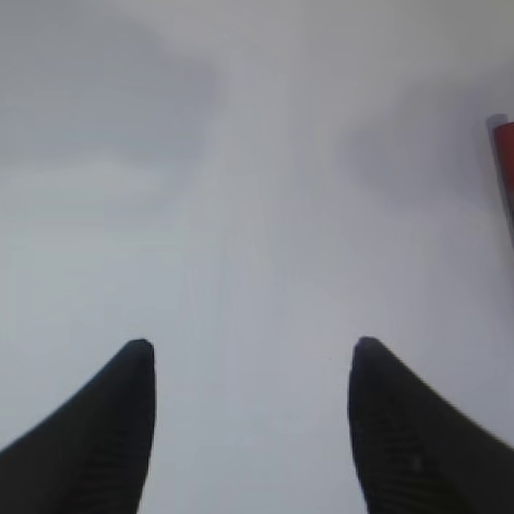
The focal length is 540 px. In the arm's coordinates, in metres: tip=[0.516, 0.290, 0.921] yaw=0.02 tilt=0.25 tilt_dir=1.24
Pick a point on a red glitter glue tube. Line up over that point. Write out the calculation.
Red glitter glue tube: at (511, 143)
Spot straight below the gripper: (223, 257)
Gap right in the image ≈ 0.140 m
Gap up in the image ≈ 0.058 m
Image right, in the arm's axes = (cos(yaw), sin(yaw)) = (cos(0.02), sin(0.02)) = (1.000, 0.020)
Image up, in the arm's axes = (-sin(yaw), cos(yaw)) = (-0.020, 1.000)
Move = gap right × image right + gap up × image up = 0.140 × (1.000, 0.020) + 0.058 × (-0.020, 1.000) = (0.139, 0.061) m
Goal = tip + move = (0.516, 0.290) + (0.139, 0.061) = (0.655, 0.351) m
Distance to move = √(0.139² + 0.061²) = 0.152 m
Lined up already (within 0.02 m)? 0.152 ≥ 0.02, so no
